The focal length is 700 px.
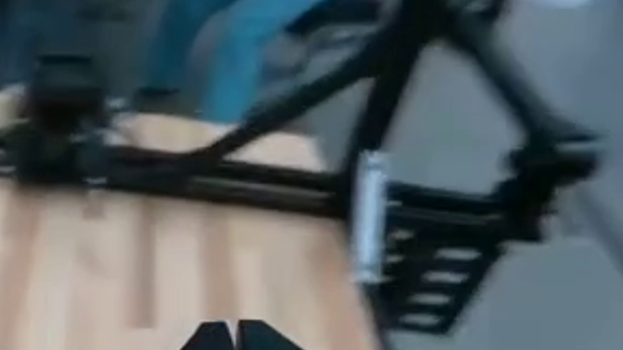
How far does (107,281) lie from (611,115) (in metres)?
3.493

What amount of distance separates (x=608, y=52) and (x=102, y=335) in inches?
170.93

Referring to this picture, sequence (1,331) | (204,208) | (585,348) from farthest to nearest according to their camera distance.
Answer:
1. (585,348)
2. (204,208)
3. (1,331)

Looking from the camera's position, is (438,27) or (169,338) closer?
(169,338)

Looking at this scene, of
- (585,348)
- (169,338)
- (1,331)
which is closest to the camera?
(1,331)

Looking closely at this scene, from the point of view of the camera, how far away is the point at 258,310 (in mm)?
750

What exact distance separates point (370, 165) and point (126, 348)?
0.373m

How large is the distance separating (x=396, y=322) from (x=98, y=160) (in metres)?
0.447

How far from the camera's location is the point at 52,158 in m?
0.785

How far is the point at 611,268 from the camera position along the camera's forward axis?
8.832 feet

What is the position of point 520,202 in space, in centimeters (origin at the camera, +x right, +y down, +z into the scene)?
(25.7, 3.7, 96.3)

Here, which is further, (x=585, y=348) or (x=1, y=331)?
(x=585, y=348)

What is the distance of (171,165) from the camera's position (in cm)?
85.6

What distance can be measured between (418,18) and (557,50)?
149.54 inches

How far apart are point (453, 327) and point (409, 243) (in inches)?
5.90

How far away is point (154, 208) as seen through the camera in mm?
833

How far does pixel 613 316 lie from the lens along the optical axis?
247.0 centimetres

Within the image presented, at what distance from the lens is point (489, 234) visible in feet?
3.213

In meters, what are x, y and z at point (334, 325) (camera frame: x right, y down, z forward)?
(0.022, 0.163, 0.768)

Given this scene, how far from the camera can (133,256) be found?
0.755 meters

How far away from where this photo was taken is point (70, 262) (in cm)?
71.8

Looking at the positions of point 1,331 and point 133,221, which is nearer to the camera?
point 1,331

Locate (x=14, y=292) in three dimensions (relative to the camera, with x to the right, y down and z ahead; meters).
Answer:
(-0.299, 0.118, 0.659)
